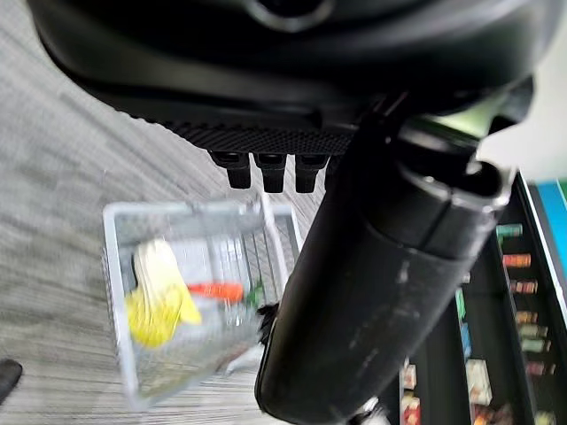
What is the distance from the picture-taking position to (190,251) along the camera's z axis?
60.4cm

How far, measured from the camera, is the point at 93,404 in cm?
66.7

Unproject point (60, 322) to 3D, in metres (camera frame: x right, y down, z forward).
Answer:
(-0.554, 0.233, 0.632)

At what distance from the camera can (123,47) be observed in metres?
0.044

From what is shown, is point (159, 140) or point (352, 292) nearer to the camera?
point (352, 292)

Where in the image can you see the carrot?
(214,289)

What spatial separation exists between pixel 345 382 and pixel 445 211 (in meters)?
0.060

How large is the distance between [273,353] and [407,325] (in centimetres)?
4.7

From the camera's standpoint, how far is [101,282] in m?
0.723

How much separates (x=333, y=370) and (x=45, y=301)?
2.633 feet

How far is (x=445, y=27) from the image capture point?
4.0cm

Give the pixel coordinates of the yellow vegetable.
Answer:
(158, 302)

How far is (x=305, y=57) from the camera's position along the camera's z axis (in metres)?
0.045

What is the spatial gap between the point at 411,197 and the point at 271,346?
0.231ft

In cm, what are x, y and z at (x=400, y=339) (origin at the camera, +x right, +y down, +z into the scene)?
(2.6, 2.9, 6.8)

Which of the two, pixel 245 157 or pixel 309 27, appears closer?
pixel 309 27

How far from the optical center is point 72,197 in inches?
27.05

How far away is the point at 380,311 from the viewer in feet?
0.208

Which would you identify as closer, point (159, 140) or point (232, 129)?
point (232, 129)
